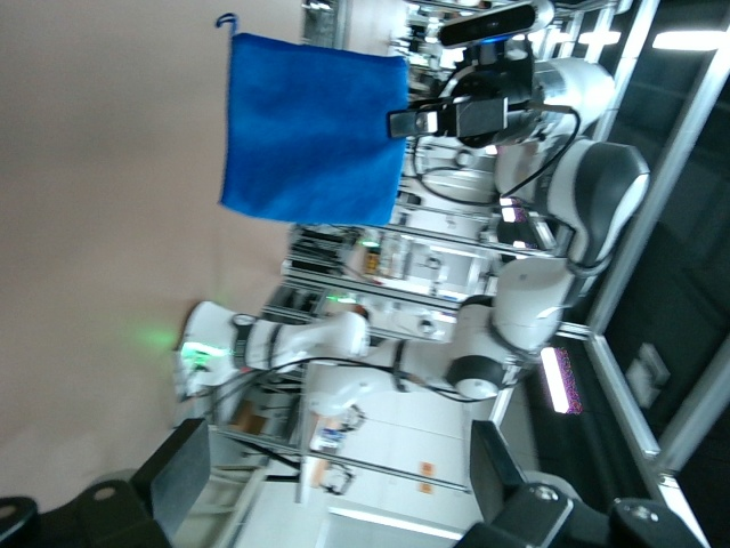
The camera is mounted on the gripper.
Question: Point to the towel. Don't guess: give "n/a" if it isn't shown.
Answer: 314,128

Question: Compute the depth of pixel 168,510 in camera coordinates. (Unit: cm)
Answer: 12.1 cm

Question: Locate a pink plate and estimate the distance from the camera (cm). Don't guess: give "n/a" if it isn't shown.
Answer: n/a

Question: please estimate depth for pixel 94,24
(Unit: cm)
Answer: 56.1 cm

